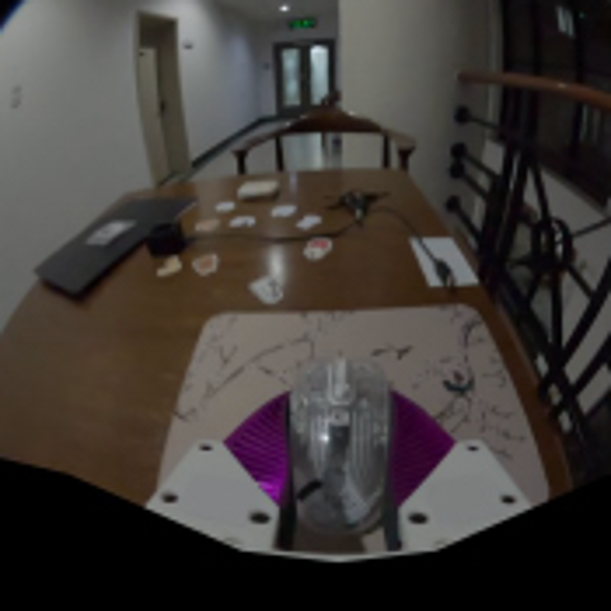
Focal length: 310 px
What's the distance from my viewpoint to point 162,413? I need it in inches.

8 in

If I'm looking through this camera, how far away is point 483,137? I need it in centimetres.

132 cm

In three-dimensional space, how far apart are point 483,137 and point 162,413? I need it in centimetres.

187 cm

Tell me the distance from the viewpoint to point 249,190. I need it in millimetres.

515 mm

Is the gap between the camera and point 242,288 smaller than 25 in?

yes

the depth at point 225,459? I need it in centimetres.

11 cm

